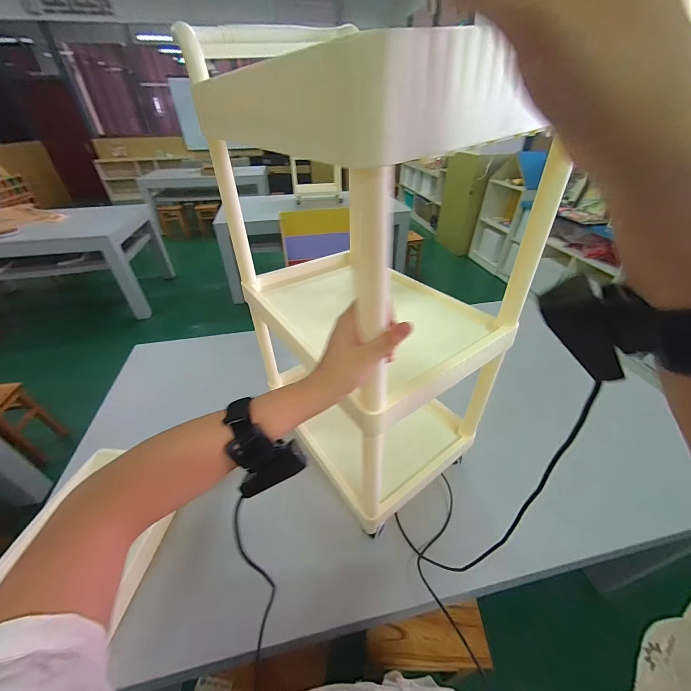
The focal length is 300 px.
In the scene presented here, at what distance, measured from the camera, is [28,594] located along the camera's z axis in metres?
0.190

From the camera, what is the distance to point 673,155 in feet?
0.357

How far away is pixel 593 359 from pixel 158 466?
1.122ft

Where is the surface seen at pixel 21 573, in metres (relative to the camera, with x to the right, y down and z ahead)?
(-0.216, 0.152, 0.198)

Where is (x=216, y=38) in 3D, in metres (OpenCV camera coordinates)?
(-0.210, -0.500, 0.485)

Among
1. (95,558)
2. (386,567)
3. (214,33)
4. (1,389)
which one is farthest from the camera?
(1,389)

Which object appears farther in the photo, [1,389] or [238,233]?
[1,389]

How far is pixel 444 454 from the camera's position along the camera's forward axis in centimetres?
65.8

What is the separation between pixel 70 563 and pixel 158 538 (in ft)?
1.751

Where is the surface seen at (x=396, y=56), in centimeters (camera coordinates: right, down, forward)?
(2.9, -16.4, 16.8)

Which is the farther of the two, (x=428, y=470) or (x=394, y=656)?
(x=394, y=656)

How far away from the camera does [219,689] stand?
0.709 metres

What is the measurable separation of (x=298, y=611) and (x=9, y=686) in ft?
1.676

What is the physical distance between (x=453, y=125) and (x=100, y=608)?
41.5 cm

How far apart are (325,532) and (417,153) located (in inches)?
26.11

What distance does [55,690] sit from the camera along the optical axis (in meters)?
0.144

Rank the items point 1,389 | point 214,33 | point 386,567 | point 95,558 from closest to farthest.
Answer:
point 95,558, point 214,33, point 386,567, point 1,389

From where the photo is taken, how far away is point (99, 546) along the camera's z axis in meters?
0.217

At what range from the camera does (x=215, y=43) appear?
487 mm

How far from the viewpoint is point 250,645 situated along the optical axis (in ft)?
1.587

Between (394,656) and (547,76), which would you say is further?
(394,656)

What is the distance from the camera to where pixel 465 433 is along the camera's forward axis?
70.1 cm

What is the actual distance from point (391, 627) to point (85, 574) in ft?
2.985
